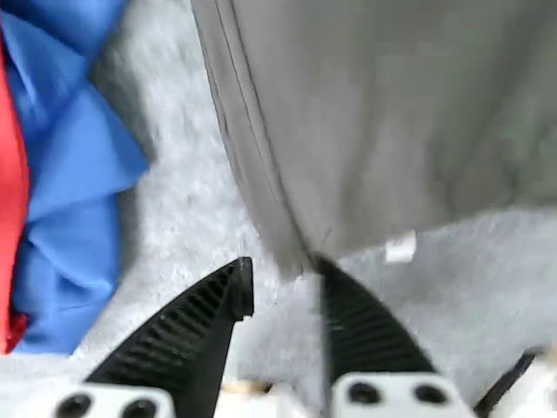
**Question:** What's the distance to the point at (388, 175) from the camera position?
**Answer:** Looks like 0.209 m.

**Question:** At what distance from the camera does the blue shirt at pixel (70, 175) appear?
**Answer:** I'd estimate 0.181 m.

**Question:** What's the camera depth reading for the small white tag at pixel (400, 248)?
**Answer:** About 0.234 m.

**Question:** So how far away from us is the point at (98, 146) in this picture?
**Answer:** Maybe 0.182 m.

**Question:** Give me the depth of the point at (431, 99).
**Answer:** Close to 0.198 m.

